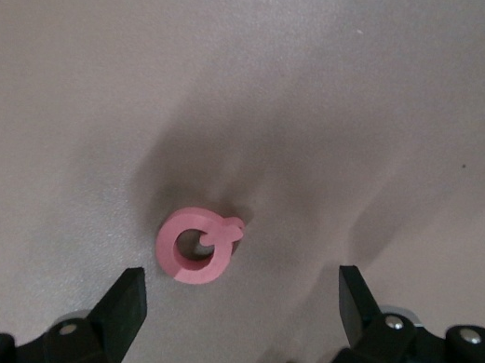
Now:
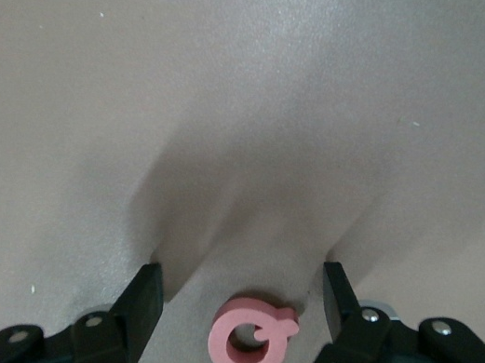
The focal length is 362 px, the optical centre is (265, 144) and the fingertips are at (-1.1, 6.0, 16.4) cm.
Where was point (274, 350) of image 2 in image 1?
[219, 255]
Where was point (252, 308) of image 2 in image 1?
[198, 214]
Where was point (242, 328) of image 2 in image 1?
[189, 235]
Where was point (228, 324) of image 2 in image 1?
[174, 229]
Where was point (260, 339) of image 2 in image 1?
[205, 244]
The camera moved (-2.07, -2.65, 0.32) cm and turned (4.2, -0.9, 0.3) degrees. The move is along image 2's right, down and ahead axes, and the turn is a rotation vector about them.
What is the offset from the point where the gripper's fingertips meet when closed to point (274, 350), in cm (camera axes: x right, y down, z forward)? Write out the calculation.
Match in image 1: (219, 255)
Lens distortion: small
Corrected for the turn = (219, 255) rotated by (-4.2, 0.9, -0.3) degrees = (224, 285)
Disparity in y = 285 - 350 = -65 px
Pixels from centre = 285 - 144 = 141 px
Depth = (focal length * move down - pixels from centre * move ahead) / disparity = (362 * (-2.65) - 141 * 0.32) / (-65) = (-959.3 - 45.12) / (-65) = -1004.42 / (-65) = 15.5 cm
Right of the camera = (x - centre x) * depth / focal length = (274 - 265) * 15.5 / 362 = 0.4 cm
Down from the camera = (y - centre y) * depth / focal length = (350 - 144) * 15.5 / 362 = 8.8 cm
From the fingertips = (right, down, depth) - fingertips = (0.4, 8.8, 15.5) - (-1.1, 6.0, 16.4) = (1.5, 2.8, -0.9) cm
Between the fingers? no
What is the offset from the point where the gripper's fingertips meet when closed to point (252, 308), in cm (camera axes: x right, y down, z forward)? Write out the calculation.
Match in image 1: (198, 214)
Lens distortion: small
Corrected for the turn = (198, 214) rotated by (-4.2, 0.9, -0.3) degrees = (203, 242)
Disparity in y = 242 - 308 = -66 px
Pixels from centre = 242 - 144 = 98 px
Depth = (focal length * move down - pixels from centre * move ahead) / disparity = (362 * (-2.65) - 98 * 0.32) / (-66) = (-959.3 - 31.36) / (-66) = -990.66 / (-66) = 15.0 cm
Right of the camera = (x - centre x) * depth / focal length = (252 - 265) * 15.0 / 362 = -0.5 cm
Down from the camera = (y - centre y) * depth / focal length = (308 - 144) * 15.0 / 362 = 6.8 cm
From the fingertips = (right, down, depth) - fingertips = (-0.5, 6.8, 15.0) - (-1.1, 6.0, 16.4) = (0.6, 0.8, -1.4) cm
Between the fingers? yes
